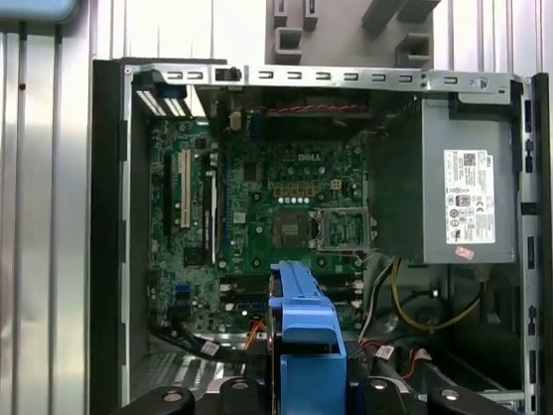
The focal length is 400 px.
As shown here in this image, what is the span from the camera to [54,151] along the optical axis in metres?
0.46

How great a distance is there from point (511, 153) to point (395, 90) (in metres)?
0.11

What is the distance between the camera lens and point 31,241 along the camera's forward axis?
0.45m

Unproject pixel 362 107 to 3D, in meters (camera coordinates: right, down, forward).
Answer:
(0.070, -0.081, 0.320)

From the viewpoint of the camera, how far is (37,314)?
0.45 metres

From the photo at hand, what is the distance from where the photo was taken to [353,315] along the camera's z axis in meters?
0.46

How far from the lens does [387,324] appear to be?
0.47 m

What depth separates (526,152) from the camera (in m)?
0.32

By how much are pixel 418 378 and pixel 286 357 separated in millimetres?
317

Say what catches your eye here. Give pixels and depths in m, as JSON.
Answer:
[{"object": "blue bracket", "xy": [307, 362], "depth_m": 0.126}, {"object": "motherboard", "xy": [279, 213], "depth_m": 0.452}]

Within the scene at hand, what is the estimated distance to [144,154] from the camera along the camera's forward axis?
0.39 meters

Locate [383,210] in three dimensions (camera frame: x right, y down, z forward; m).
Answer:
(0.113, 0.004, 0.415)

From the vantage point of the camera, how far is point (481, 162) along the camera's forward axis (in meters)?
0.33

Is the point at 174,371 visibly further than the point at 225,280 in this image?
No

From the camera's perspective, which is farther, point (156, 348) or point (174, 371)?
point (156, 348)

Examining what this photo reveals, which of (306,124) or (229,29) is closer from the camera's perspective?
(306,124)

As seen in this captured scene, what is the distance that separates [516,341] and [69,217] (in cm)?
47.0

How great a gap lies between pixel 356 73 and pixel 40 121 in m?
0.37
